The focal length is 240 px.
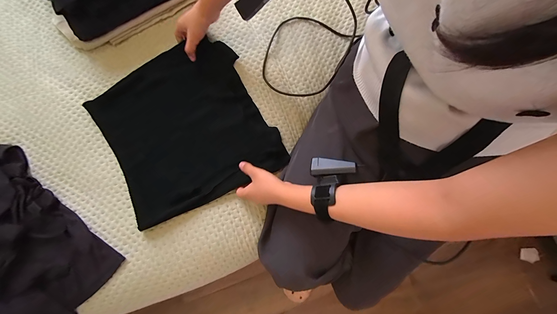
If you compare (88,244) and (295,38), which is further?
(295,38)

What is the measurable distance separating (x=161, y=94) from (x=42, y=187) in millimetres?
291

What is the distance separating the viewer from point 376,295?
495 mm

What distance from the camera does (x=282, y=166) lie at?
0.489 m

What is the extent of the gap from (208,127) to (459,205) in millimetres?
424

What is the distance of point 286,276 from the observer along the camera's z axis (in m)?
0.391

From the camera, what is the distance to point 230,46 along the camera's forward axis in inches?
21.07

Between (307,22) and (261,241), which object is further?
(307,22)

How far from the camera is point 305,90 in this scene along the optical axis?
1.742 feet

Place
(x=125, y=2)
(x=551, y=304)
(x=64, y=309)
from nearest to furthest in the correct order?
1. (x=64, y=309)
2. (x=125, y=2)
3. (x=551, y=304)

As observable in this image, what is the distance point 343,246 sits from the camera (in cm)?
42.9

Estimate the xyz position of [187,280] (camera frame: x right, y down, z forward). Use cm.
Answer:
(-17.1, 23.1, 44.9)

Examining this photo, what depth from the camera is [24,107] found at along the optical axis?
49.2 cm

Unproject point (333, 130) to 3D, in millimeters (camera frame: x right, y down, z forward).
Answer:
(97, -46, 420)

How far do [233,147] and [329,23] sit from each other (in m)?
0.359

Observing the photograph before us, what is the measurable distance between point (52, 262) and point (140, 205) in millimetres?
177

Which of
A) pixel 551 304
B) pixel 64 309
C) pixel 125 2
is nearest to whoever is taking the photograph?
pixel 64 309

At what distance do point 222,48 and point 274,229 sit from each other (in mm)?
390

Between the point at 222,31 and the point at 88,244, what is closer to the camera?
the point at 88,244

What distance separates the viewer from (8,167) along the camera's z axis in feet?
1.533

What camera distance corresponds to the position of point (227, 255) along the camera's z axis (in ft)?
1.502

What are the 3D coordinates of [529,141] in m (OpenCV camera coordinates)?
(0.323, -0.020, 0.307)

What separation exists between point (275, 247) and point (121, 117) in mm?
397
